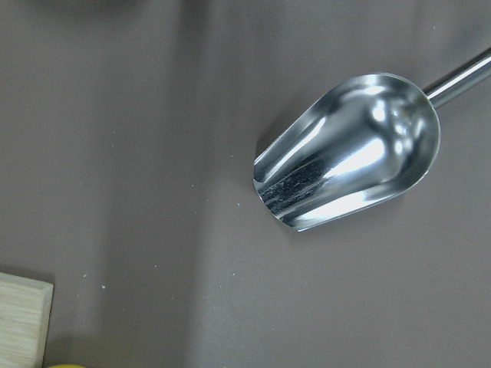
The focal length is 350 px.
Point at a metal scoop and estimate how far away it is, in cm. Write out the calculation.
Pixel: (364, 143)
Edge pixels: (356, 77), (402, 191)
Size in the image = √((402 - 356)² + (191 - 77)²) = 123 px
True size ≈ 9.5 cm
Distance from the camera = focal length × true size / size in the image = 350 × 9.5 / 123 = 27.0 cm
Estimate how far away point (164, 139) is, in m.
0.308
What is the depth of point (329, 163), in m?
0.288
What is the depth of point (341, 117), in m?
0.281
